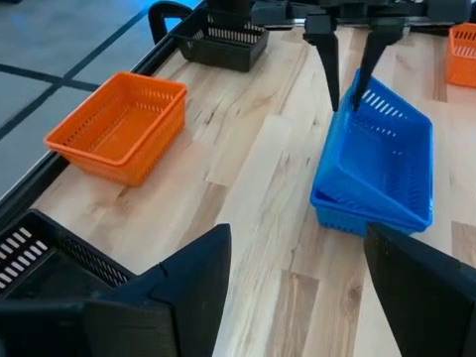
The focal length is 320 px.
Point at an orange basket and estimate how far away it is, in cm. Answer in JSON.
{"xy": [113, 137], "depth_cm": 45.4}
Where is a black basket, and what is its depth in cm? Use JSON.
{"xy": [217, 46], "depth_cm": 53.2}
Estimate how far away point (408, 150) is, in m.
0.399
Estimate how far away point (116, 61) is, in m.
2.104
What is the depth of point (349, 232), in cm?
35.8
